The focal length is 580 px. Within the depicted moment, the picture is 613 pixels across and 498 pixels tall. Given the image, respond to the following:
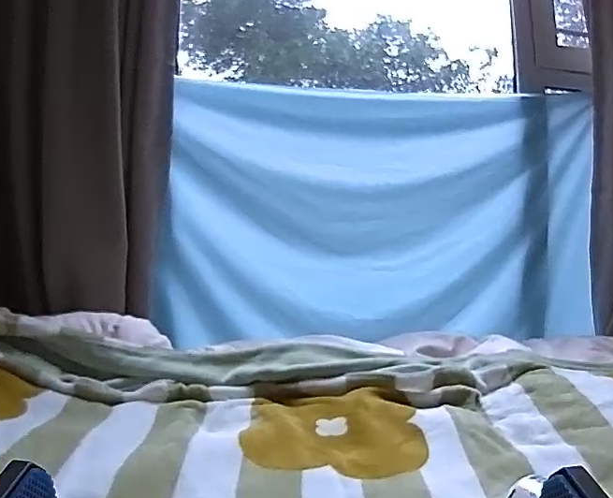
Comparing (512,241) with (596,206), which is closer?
(596,206)

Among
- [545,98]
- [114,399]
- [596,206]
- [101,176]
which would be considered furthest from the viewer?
[545,98]

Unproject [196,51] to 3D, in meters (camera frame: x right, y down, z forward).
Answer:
(-0.255, -0.467, 1.289)

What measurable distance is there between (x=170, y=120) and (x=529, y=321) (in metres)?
0.95

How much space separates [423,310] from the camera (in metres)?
1.32

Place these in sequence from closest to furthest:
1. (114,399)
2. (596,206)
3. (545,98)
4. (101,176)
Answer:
(114,399)
(101,176)
(596,206)
(545,98)

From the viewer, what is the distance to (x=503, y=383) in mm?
827

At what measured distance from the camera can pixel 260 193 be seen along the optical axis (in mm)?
1278

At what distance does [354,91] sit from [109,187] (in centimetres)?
60.4

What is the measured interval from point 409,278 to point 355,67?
1.679 ft

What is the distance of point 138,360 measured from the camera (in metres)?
0.83

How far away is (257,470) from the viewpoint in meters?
0.61

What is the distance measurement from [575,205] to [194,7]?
1.03 meters

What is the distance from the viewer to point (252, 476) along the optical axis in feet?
1.94

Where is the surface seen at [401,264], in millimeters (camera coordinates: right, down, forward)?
(216, 33, 1310)

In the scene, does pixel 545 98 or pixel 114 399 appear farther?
pixel 545 98

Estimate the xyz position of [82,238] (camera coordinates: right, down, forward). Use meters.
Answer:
(-0.428, -0.027, 1.054)

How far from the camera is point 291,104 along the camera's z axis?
127.9 cm

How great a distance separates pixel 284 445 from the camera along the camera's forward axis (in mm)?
667

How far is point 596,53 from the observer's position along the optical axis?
117.1 cm

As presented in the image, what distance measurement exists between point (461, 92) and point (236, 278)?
704mm

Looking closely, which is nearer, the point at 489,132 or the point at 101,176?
the point at 101,176

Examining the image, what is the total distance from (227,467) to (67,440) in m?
0.19
